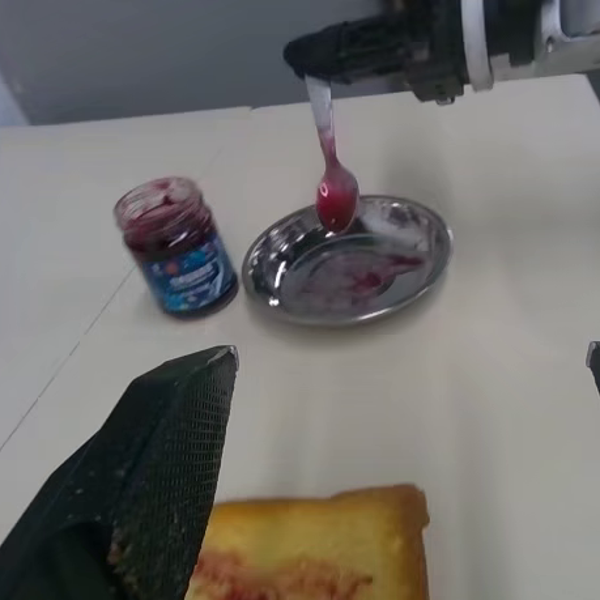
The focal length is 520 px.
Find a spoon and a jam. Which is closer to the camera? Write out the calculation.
Spoon: pixel (336, 203), depth ≈ 33.0 cm
Jam: pixel (165, 218), depth ≈ 29.7 cm
Compare the depths: 29.7 < 33.0
Closer: jam
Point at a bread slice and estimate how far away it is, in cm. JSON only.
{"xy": [339, 561], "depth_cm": 19.2}
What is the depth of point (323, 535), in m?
0.199
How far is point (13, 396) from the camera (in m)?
0.319
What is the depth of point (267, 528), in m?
0.204
